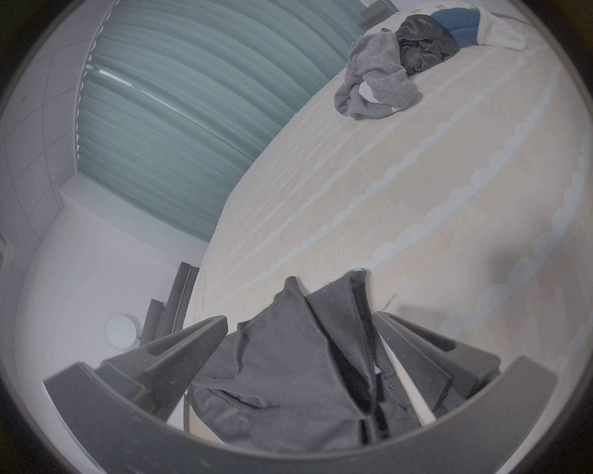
Depth estimate for point [215, 179], please.
Depth: 1.637 m.
Let me know the depth of point [371, 123].
0.230 m or so.
How far back from the lens is point [153, 243]?
Close to 1.801 m.
Estimate the real-world distance between point [204, 186] and point [371, 123].
They're about 1.960 m apart.
Depth of point [262, 377] from the viewer?
Roughly 0.162 m.
Looking at this photo, is point [395, 289] farther from the camera than point [204, 186]? Reply YES or NO.
NO.
